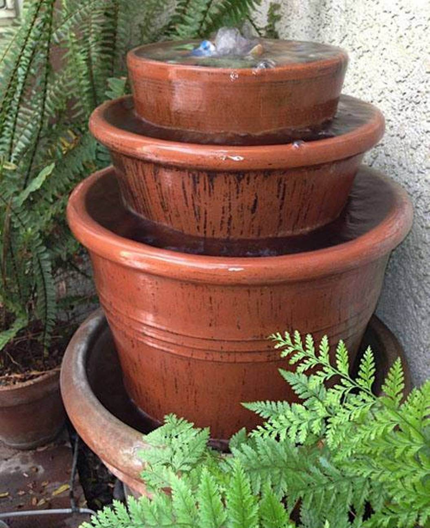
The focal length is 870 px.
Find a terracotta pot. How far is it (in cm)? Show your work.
Position in the image: (117, 410)
Endpoints: (66, 408), (402, 352)
Size in the image = √((402 - 66)² + (408 - 352)²) = 341 px
True size ≈ 53.8 cm
Distance = focal length × true size / size in the image = 870 × 53.8 / 341 = 137.3 cm
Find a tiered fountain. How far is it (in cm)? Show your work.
Position in the image: (223, 233)
Endpoints: (121, 476), (305, 42)
Size in the image = √((305 - 121)² + (476 - 42)²) = 471 px
True size ≈ 65.0 cm
Distance = focal length × true size / size in the image = 870 × 65.0 / 471 = 120.1 cm
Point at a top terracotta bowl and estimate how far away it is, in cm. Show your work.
Position in the image: (238, 91)
Endpoints: (133, 91), (341, 87)
Size in the image = √((341 - 133)² + (91 - 87)²) = 208 px
True size ≈ 28.0 cm
Distance = focal length × true size / size in the image = 870 × 28.0 / 208 = 117.1 cm
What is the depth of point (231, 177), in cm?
114.1
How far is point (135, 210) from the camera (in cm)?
128.4
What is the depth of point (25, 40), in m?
1.463
